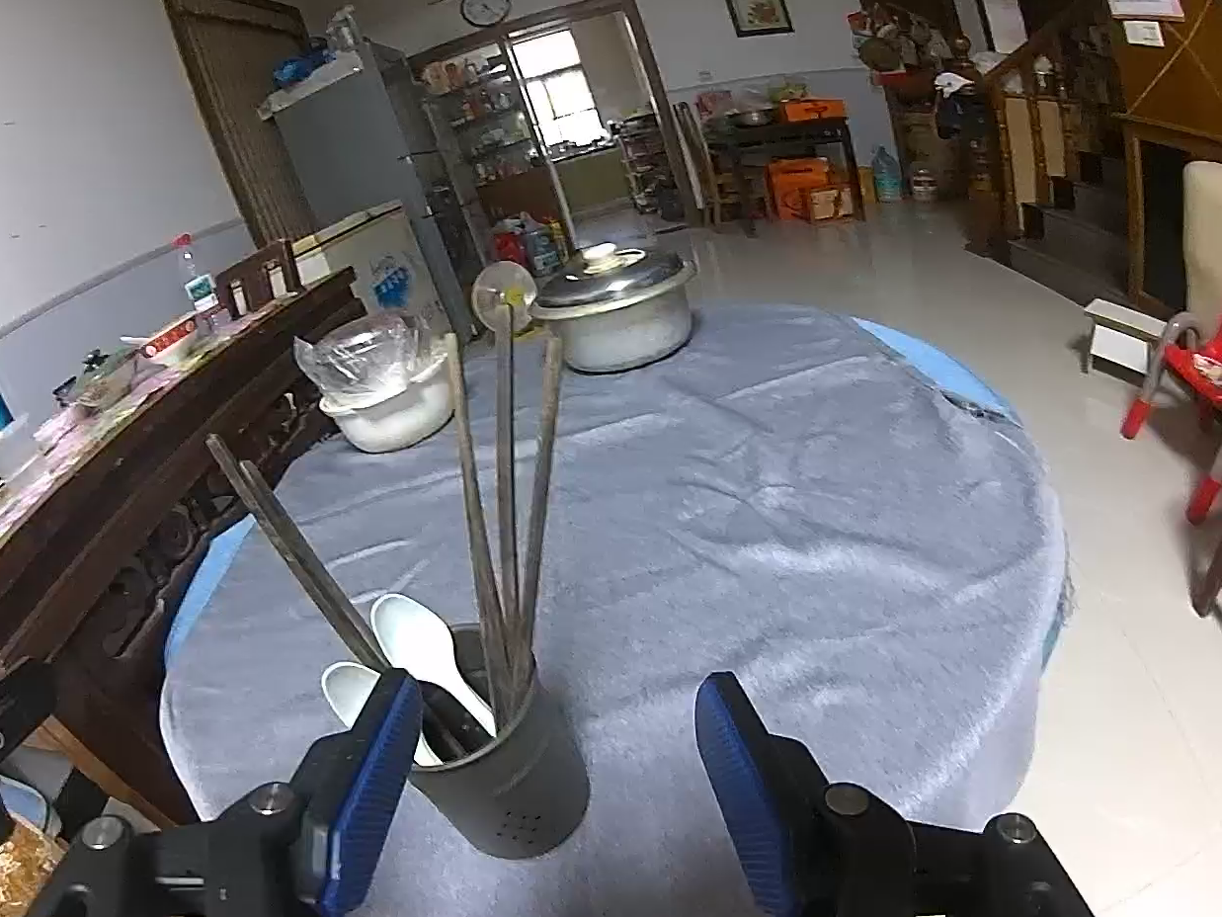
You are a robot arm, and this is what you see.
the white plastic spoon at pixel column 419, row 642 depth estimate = 27 cm
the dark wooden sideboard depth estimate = 47 cm
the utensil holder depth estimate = 24 cm
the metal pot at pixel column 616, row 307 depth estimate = 65 cm
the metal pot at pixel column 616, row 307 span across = 19 cm
